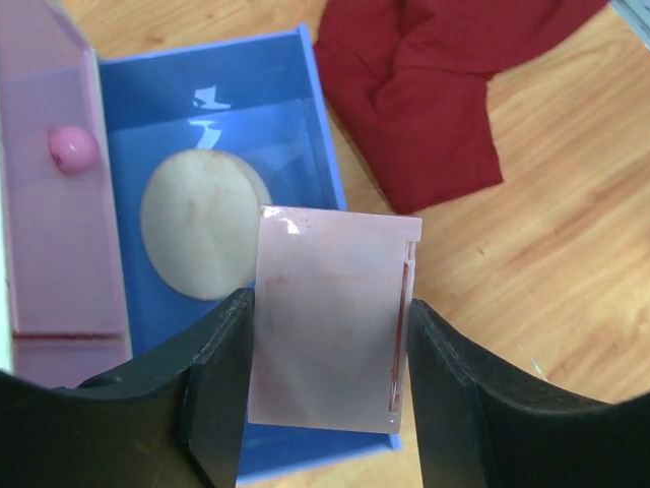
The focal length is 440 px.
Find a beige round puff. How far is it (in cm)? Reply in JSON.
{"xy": [196, 219], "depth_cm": 25.2}
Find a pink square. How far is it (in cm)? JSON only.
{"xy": [324, 264], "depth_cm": 13.8}
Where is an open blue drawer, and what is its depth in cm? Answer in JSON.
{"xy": [202, 75], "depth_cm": 26.3}
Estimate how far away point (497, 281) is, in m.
0.37
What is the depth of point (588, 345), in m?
0.37
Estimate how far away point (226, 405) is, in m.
0.10
